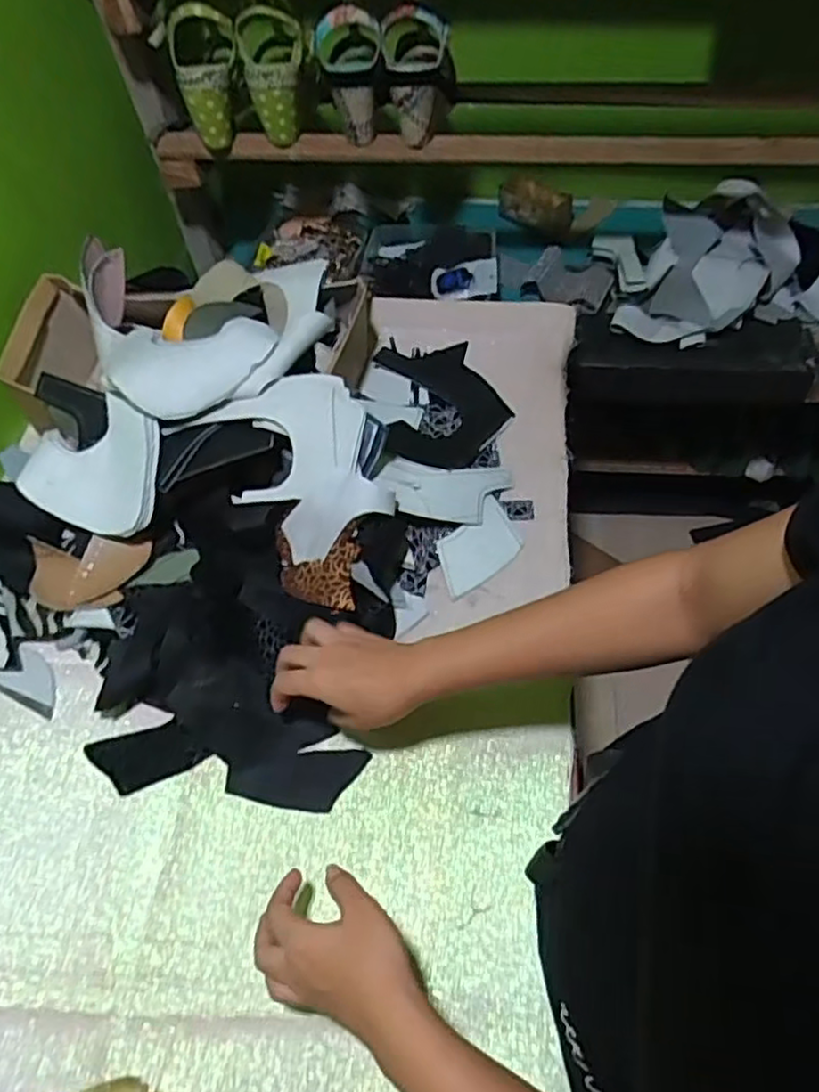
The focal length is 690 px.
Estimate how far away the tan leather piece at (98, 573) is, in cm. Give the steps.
Endpoints: (32, 578), (145, 568)
Actual size ≈ 10.3 cm
Size in pixels = √((145 − 32)² + (578 − 568)²) = 113 px
Depth = focal length × actual size ÷ size in pixels = 690 × 10.3 ÷ 113 = 62.9 cm
